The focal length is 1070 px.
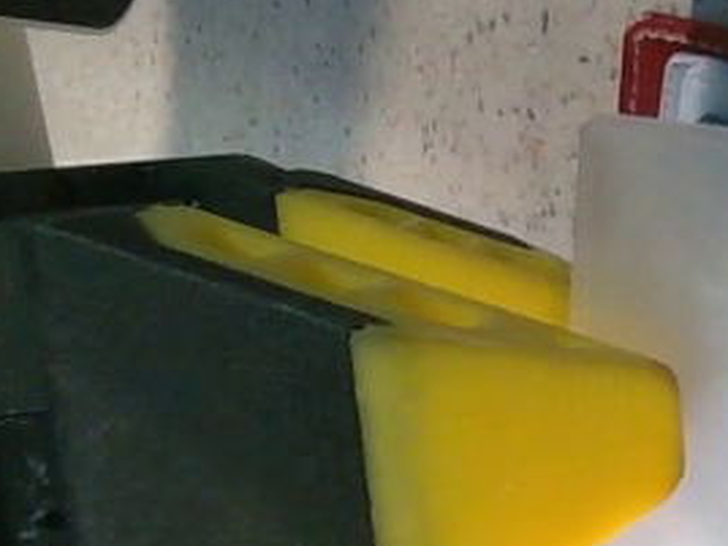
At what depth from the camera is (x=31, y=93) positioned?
0.533ft

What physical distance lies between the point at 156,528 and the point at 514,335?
4.1cm

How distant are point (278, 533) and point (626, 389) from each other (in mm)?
40

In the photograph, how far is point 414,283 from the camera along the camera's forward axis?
123 mm

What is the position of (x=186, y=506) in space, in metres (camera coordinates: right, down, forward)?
(-0.017, 0.023, 0.109)

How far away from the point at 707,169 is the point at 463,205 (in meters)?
0.095

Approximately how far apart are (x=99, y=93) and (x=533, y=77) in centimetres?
30.2

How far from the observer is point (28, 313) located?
0.375 ft

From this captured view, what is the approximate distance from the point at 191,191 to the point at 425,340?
0.062 m

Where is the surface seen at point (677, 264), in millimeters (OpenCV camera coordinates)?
(43, -1, 142)

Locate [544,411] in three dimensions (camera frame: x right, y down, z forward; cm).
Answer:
(1.9, 1.4, 10.8)

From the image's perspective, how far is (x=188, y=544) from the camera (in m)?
0.109

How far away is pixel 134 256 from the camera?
0.107 metres

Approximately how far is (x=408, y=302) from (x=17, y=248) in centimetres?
3.9

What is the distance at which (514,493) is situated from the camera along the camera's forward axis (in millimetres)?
107

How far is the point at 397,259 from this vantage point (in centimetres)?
14.9

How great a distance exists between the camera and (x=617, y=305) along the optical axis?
0.471 feet

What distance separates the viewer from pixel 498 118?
8.42 inches
